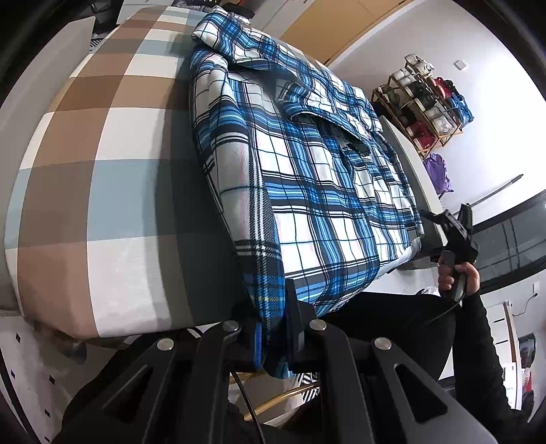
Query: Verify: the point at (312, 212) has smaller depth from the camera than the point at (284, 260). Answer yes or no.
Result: no
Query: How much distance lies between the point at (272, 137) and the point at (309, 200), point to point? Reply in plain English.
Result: I'd say 0.057 m.
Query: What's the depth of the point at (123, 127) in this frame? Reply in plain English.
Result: The point at (123, 127) sits about 0.091 m away.
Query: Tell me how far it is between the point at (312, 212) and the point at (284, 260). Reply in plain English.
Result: It's about 0.047 m.
